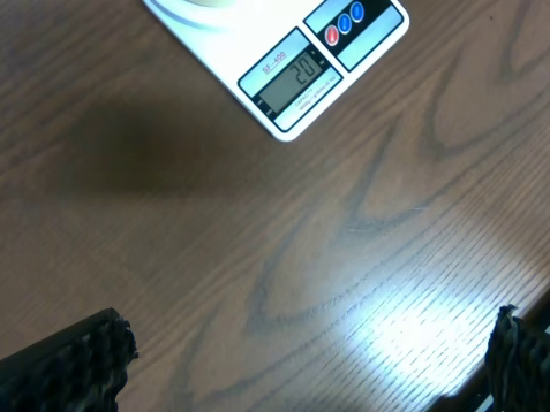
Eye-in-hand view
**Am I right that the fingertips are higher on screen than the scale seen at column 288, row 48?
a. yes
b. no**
b. no

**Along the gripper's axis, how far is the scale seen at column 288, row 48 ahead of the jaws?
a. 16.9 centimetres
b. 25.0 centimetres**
b. 25.0 centimetres

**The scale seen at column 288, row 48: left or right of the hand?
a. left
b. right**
a. left

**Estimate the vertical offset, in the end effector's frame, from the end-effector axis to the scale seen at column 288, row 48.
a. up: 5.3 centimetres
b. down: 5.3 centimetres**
a. up: 5.3 centimetres

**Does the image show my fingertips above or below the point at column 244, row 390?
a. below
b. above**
b. above

